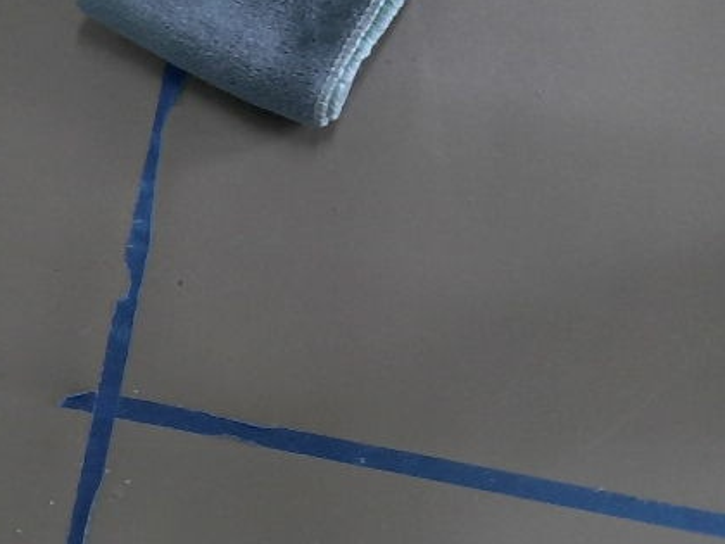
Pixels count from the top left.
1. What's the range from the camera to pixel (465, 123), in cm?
~34.7 cm
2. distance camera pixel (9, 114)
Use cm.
~35.0 cm
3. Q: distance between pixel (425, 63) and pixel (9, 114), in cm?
~18.2 cm
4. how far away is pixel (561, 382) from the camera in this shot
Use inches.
~13.3 in
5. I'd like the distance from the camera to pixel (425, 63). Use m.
~0.349 m
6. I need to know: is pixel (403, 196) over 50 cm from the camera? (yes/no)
no
